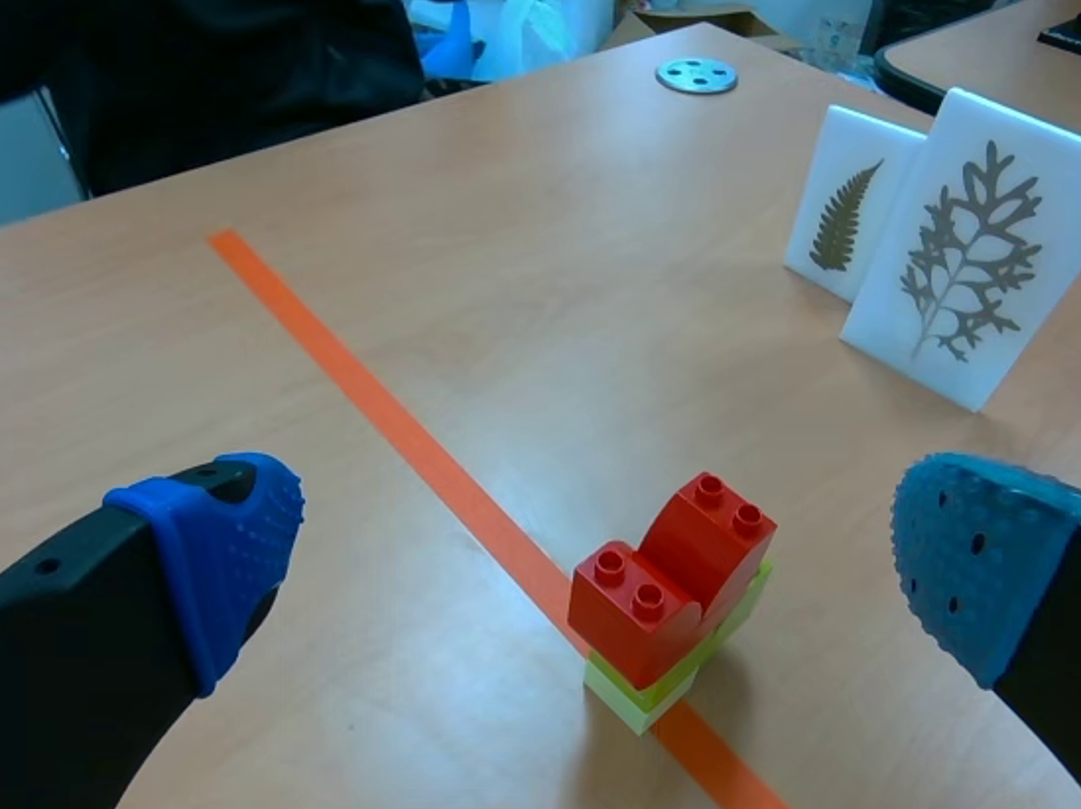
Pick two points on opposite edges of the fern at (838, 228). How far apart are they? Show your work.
True size ≈ 5.8 cm
Endpoints: (826, 269), (856, 173)
Size in the image = √((856 - 826)² + (269 - 173)²) = 101 px
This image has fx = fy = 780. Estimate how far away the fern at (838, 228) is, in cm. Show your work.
Depth = focal length · true size / size in the image = 780 · 5.8 / 101 = 44.8 cm
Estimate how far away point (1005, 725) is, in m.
0.303
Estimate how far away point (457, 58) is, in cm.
165.4
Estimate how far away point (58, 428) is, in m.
0.391
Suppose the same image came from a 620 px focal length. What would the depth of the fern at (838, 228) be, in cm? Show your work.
Depth = focal length · true size / size in the image = 620 · 5.8 / 101 = 35.6 cm
